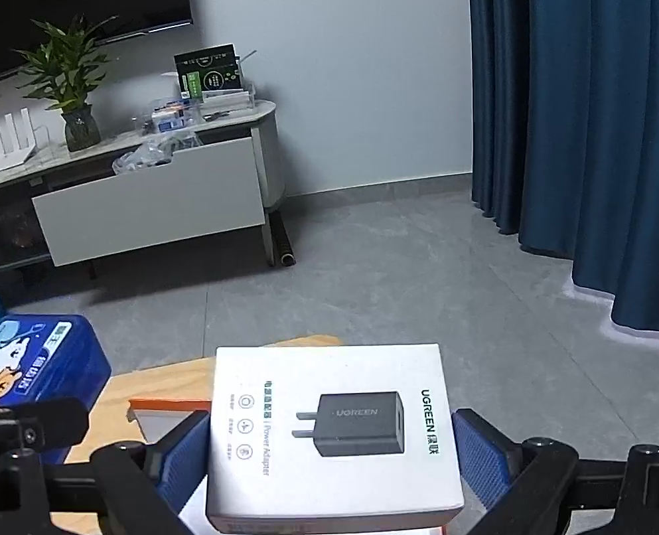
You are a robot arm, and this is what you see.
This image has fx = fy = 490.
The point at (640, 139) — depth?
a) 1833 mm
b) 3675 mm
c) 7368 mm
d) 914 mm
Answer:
d
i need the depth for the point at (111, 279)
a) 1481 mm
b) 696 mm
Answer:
a
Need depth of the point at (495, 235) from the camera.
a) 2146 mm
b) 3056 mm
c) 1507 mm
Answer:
c
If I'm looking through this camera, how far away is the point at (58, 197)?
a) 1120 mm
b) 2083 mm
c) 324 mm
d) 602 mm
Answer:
a
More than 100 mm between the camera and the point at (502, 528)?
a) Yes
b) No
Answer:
b
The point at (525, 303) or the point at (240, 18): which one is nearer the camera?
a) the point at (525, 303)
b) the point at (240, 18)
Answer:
a
